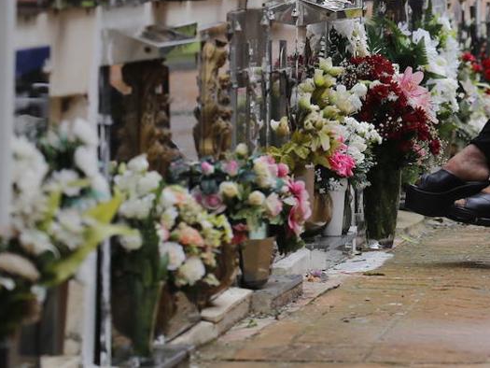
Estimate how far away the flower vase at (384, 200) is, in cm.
1775.0
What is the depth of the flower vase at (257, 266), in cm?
1421.9
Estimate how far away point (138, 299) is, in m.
11.89
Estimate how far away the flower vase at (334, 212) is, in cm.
1728.1
